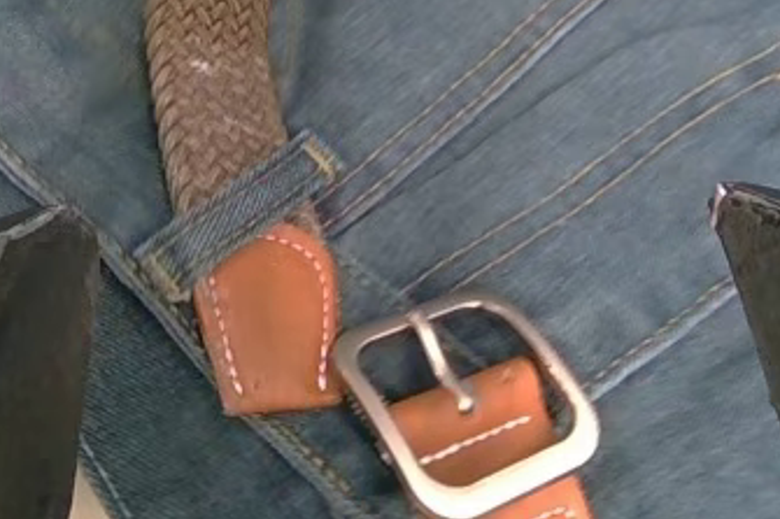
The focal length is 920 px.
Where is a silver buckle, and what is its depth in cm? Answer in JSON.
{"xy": [459, 503], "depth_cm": 17.0}
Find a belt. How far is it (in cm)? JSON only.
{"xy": [478, 452], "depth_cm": 17.9}
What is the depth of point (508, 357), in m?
0.197
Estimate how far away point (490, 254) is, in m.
0.210
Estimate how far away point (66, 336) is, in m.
0.089
